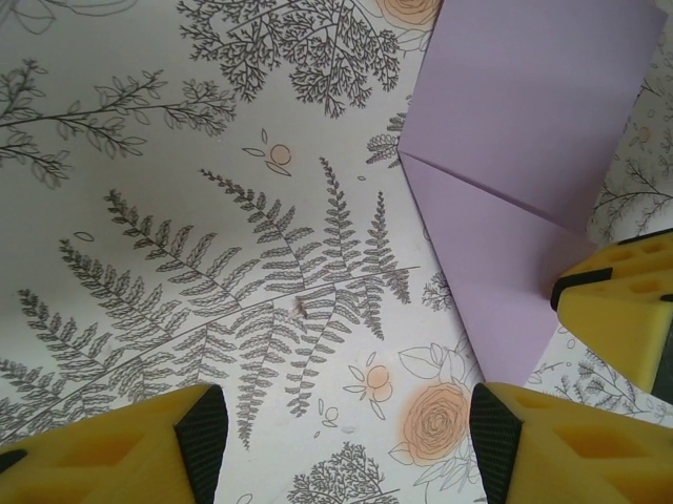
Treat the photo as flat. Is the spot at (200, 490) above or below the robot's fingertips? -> below
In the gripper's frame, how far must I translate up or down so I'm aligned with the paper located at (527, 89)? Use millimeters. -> 57 up
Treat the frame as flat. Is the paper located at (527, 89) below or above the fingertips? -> above
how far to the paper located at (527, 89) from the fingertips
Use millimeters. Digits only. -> 174
